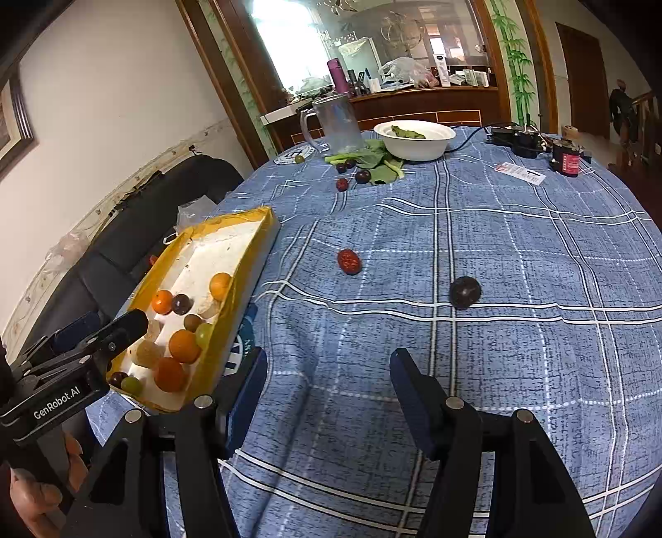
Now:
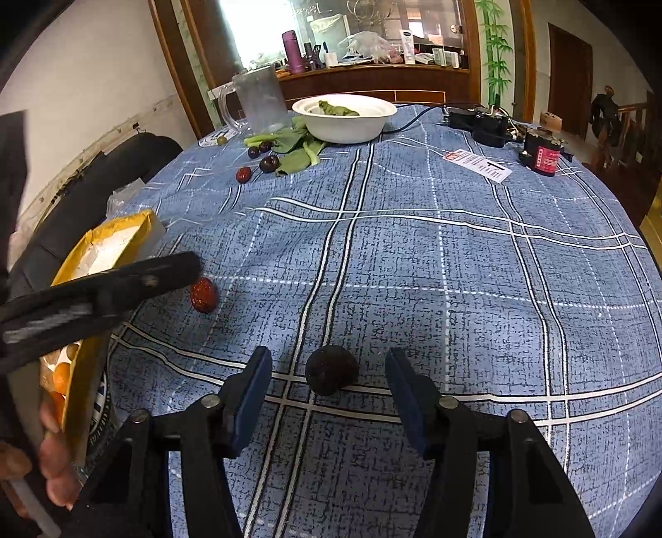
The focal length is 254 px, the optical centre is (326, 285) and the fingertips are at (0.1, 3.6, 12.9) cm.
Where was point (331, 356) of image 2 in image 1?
[467, 281]
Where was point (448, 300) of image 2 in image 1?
[520, 254]
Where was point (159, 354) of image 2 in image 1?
[321, 302]
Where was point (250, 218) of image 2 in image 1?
[373, 211]
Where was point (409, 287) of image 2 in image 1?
[495, 249]
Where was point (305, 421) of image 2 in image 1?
[453, 328]
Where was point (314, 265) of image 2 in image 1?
[430, 240]
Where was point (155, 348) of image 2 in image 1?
[314, 299]
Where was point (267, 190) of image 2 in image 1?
[371, 194]
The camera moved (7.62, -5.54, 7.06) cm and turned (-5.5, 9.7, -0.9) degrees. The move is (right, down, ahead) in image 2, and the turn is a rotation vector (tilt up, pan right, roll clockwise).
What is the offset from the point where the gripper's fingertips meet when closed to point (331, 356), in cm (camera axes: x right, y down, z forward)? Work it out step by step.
Match in image 1: (467, 281)
Lens distortion: significant, but it mostly cancels in the depth
Without the rotation = (467, 281) rotated by (5.5, -9.7, 0.9) degrees = (416, 259)
Parallax in y = 259 - 356 = -97 px
Pixels from centre = 259 - 285 = -26 px
Depth = (focal length * move down - pixels from centre * move ahead) / parallax = (254 * (-5.54) - (-26) * 7.06) / (-97) = (-1407.16 - (-183.56)) / (-97) = -1223.6 / (-97) = 12.6 cm
Right of the camera = (x - centre x) * depth / focal length = (331 - 326) * 12.6 / 254 = 0.2 cm
Down from the camera = (y - centre y) * depth / focal length = (356 - 285) * 12.6 / 254 = 3.5 cm
Offset = (right, down, depth) - fingertips = (0.2, 3.5, 12.6) - (0.1, 3.6, 12.9) = (0.1, -0.1, -0.3) cm
Between the fingers? yes
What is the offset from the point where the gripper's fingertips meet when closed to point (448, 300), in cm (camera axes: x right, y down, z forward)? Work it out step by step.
Match in image 1: (520, 254)
Lens distortion: too large to triangulate
Depth ≈ 14.8 cm
Right of the camera ≈ 7.7 cm
Down from the camera ≈ 0.9 cm
Offset = (right, down, depth) - fingertips = (7.7, 0.9, 14.8) - (0.1, 3.6, 12.9) = (7.6, -2.7, 1.9) cm
Between the fingers? no
